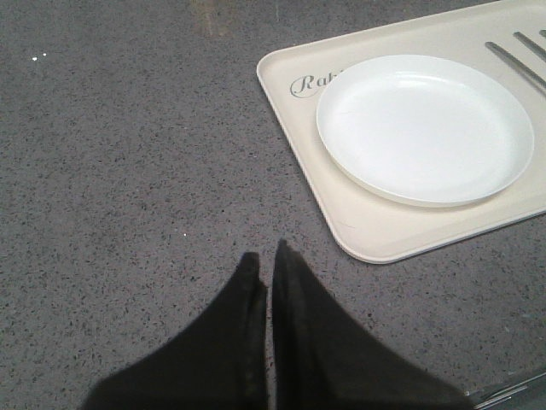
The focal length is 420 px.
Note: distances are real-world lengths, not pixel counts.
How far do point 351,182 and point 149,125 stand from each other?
204mm

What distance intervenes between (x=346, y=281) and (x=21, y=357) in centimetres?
22.5

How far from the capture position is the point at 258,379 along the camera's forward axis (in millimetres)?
68

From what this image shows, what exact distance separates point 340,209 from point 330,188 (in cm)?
2.3

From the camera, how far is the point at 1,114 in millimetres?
429

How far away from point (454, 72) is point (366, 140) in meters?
0.125

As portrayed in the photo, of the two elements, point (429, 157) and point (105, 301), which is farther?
point (429, 157)

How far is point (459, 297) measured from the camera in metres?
0.292

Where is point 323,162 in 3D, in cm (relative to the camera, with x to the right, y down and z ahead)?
(4.5, -2.1, 37.2)

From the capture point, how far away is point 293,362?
78 millimetres

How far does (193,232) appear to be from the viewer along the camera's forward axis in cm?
33.2

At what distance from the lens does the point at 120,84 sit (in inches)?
17.79

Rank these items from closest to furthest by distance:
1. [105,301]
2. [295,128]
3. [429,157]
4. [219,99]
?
[105,301]
[429,157]
[295,128]
[219,99]

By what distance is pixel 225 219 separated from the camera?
0.339 m

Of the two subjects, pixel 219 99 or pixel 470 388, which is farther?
pixel 219 99

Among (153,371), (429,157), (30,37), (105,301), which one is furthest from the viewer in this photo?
(30,37)

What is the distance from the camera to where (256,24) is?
516mm

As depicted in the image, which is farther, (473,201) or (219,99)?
(219,99)

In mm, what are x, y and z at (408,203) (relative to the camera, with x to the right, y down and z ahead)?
(107, 14, 335)

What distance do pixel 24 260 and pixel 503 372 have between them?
0.344m

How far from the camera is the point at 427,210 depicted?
33.7cm

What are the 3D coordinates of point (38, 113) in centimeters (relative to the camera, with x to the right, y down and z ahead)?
(-23.8, -7.4, 42.8)
